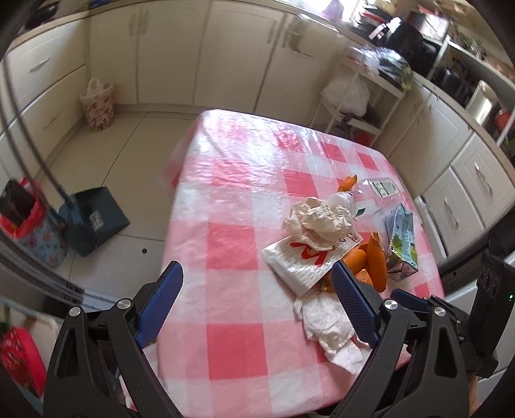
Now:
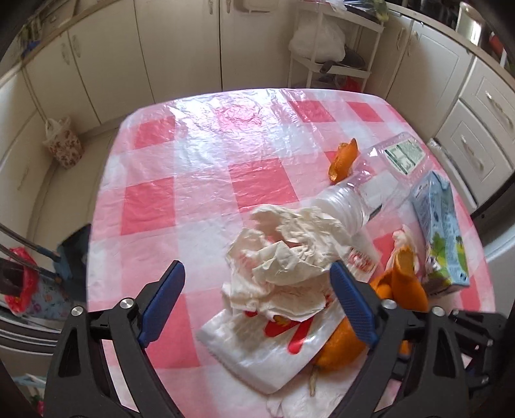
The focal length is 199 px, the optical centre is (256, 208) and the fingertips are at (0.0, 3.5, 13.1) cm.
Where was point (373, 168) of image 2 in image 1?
[364, 193]
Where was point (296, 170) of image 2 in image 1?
[319, 183]
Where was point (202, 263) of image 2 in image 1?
[265, 214]
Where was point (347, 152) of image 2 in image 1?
[350, 181]
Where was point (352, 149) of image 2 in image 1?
[353, 180]
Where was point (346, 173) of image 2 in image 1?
[348, 189]
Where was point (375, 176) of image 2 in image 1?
[365, 199]
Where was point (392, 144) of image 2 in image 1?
[377, 181]
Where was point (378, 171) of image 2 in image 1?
[367, 197]
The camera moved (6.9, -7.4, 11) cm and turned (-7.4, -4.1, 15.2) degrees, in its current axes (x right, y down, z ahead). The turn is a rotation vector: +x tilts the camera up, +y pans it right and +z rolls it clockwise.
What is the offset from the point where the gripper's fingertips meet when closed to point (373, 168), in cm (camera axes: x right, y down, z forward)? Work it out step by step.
Same point in image 1: (364, 193)
Lens distortion: too large to triangulate
Depth by eye ≈ 13.9 cm
Right of the camera ≈ 9.6 cm
Down from the camera ≈ -3.3 cm
Offset = (right, down, depth) - fingertips = (9.6, -3.3, 13.9) - (0.0, 3.5, 13.1) = (9.6, -6.8, 0.8) cm
Would the fingertips close on that exact spot? no
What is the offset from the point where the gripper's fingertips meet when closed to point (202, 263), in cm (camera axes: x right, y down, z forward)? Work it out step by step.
Same point in image 1: (265, 214)
Lens distortion: small
Without the rotation = (265, 214) rotated by (7.4, 4.1, -15.2) degrees = (277, 184)
Parallax in y = 184 - 263 = -79 px
Pixels from centre = 184 - 208 = -24 px
Depth = (focal length × move down - pixels from centre × move ahead) / parallax = (199 × (-7.4) - (-24) × 11) / (-79) = (-1472.6 - (-264)) / (-79) = -1208.6 / (-79) = 15.3 cm
Right of the camera ≈ -4.3 cm
Down from the camera ≈ 4.5 cm
Offset = (right, down, depth) - fingertips = (-4.3, 4.5, 15.3) - (0.0, 3.5, 13.1) = (-4.3, 1.0, 2.2) cm
Would the fingertips close on that exact spot? no
